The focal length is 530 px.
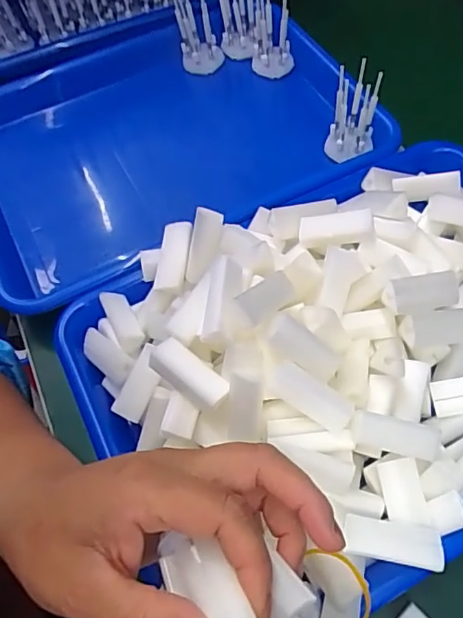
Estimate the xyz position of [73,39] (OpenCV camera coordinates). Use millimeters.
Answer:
(-148, -257, 524)

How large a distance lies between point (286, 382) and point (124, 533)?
0.113 meters

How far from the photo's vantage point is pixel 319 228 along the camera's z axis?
0.328 metres

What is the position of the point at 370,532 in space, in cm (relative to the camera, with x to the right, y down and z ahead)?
(6.8, 10.7, 25.0)

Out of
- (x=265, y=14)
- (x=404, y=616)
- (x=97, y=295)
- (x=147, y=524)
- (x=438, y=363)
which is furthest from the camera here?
(x=265, y=14)

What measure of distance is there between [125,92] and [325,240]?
0.305 metres

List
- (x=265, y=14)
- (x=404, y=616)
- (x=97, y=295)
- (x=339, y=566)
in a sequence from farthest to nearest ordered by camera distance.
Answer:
(x=265, y=14), (x=97, y=295), (x=404, y=616), (x=339, y=566)

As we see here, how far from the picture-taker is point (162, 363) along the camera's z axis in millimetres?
289

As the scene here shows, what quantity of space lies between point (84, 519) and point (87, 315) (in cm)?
18.0

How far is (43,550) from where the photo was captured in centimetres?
20.7

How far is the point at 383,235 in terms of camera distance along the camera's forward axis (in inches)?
13.10

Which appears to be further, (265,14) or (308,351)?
(265,14)

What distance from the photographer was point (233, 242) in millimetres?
331

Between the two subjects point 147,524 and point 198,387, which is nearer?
point 147,524

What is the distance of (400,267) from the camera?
0.314m

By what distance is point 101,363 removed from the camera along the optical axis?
34.0cm

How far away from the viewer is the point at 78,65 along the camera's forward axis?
516 mm

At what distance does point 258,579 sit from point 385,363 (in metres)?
0.141

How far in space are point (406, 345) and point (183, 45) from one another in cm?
36.4

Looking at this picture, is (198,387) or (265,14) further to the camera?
(265,14)

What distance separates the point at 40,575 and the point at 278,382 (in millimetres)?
137

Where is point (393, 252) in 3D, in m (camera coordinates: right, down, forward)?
(0.100, -0.034, 0.318)

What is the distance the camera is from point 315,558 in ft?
0.805
